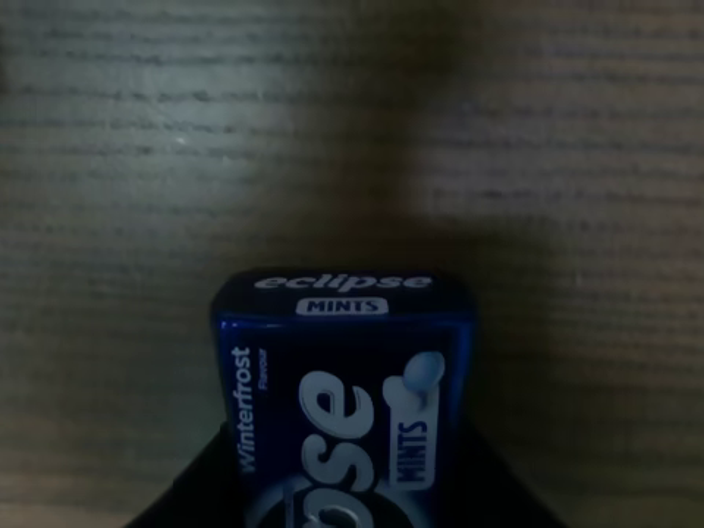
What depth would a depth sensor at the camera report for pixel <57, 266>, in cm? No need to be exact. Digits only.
9

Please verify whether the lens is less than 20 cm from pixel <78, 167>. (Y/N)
Y

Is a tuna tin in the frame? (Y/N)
N

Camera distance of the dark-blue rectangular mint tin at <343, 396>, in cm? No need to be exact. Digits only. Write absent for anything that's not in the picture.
7

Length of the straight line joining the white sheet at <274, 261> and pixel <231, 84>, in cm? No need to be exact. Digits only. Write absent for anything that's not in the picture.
absent

